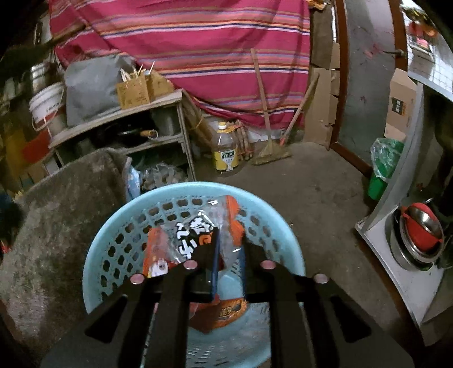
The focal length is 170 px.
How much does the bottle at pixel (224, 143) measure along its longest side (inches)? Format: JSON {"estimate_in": 12.5}
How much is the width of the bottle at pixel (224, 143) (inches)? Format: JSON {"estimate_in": 5.8}
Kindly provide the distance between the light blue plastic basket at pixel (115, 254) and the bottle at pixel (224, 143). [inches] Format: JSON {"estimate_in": 35.8}
